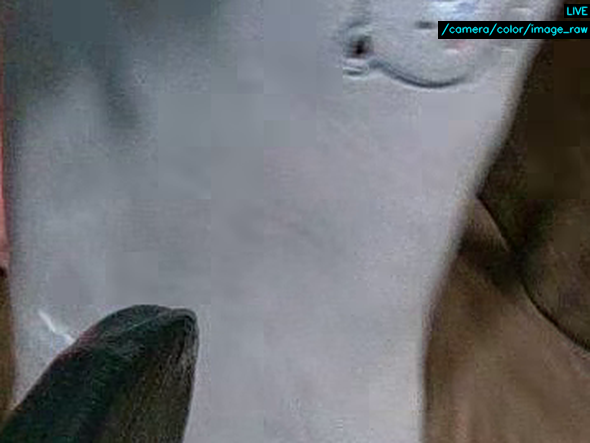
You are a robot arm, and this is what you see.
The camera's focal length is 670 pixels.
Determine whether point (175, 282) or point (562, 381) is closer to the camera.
Point (175, 282)
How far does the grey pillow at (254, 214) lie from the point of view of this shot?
About 29.6 centimeters
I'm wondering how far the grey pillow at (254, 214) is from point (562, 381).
About 30.1 centimeters
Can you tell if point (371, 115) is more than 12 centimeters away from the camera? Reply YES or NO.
YES
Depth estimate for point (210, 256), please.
About 30.0 centimeters
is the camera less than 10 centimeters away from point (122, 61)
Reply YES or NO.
NO
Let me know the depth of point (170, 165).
About 28.9 centimeters
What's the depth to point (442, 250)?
About 32.9 centimeters
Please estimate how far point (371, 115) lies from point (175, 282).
About 11.1 centimeters
